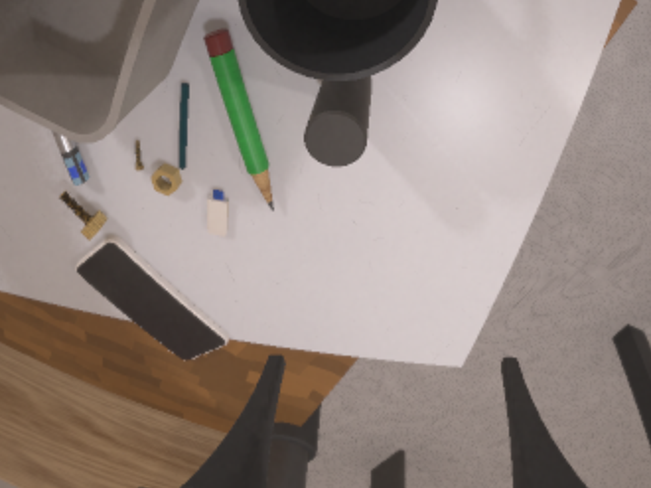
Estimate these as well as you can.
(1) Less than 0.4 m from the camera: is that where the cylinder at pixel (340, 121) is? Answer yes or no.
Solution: yes
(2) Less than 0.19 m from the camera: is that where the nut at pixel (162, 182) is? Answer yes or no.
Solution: no
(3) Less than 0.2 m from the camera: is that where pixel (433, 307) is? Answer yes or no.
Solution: no
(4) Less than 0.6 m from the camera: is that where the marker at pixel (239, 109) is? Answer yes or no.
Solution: yes
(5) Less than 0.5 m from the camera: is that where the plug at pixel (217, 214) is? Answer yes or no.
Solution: yes
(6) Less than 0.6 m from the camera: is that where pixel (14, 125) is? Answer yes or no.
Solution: yes
